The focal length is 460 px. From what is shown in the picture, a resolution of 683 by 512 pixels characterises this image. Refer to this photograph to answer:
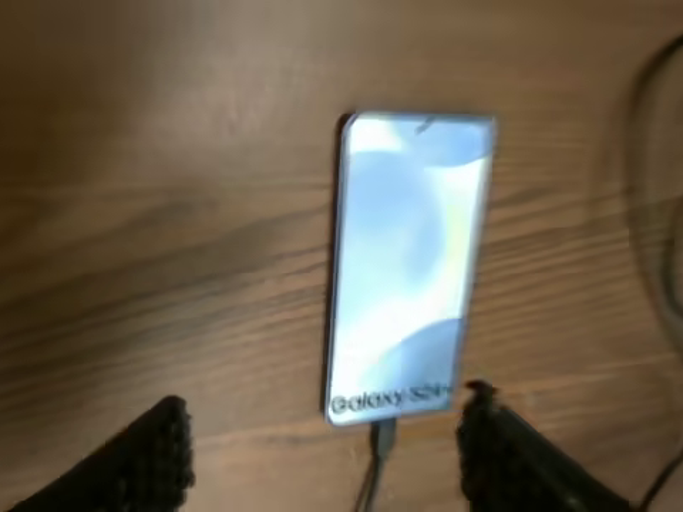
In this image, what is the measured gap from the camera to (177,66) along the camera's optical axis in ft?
0.56

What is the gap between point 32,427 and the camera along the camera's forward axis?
0.624 ft

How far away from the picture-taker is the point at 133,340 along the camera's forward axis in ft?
0.64

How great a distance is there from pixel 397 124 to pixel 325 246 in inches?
2.47

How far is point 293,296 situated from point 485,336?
0.12 meters

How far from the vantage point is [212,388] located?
216 millimetres

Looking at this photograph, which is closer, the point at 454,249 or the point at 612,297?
the point at 454,249

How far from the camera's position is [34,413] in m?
0.19

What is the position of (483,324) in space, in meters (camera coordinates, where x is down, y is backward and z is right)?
(0.039, -0.266, 0.079)

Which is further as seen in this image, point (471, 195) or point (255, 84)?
point (471, 195)

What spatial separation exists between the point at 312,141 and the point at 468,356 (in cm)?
15.4

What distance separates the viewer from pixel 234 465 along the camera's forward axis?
0.767 ft

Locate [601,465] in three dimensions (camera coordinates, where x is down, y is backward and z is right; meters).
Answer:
(0.155, -0.350, 0.191)

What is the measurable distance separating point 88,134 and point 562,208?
236 mm

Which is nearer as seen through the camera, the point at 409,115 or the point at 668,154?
the point at 409,115

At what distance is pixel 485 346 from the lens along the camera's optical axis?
0.27 m

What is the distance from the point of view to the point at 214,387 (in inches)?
8.51

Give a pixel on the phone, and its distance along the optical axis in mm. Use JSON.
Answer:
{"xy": [409, 270], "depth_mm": 226}
